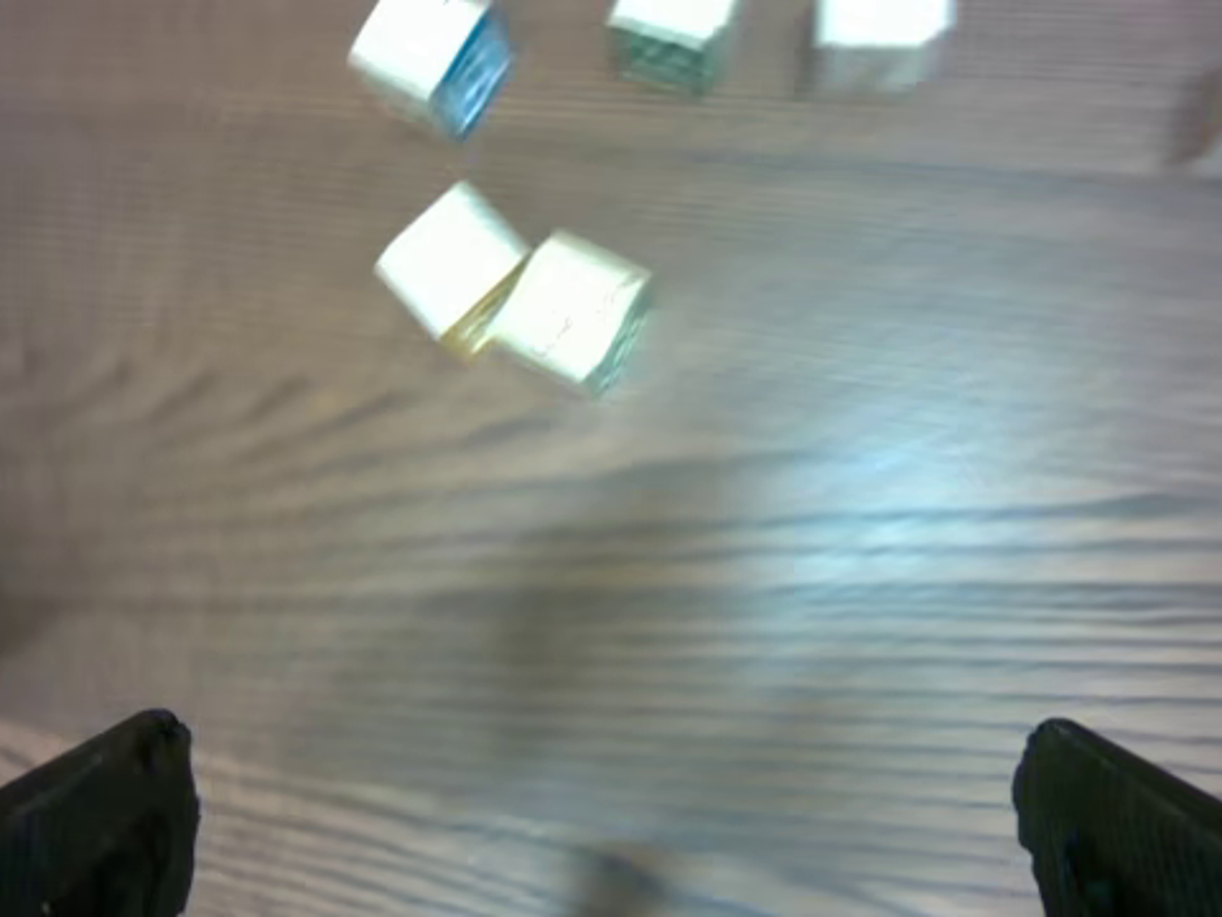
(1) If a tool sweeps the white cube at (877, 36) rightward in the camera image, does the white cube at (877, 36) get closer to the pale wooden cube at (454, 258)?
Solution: No
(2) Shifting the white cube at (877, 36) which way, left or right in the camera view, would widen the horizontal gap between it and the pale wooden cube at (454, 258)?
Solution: Right
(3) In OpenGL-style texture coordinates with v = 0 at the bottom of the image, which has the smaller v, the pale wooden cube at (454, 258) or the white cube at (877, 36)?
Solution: The pale wooden cube
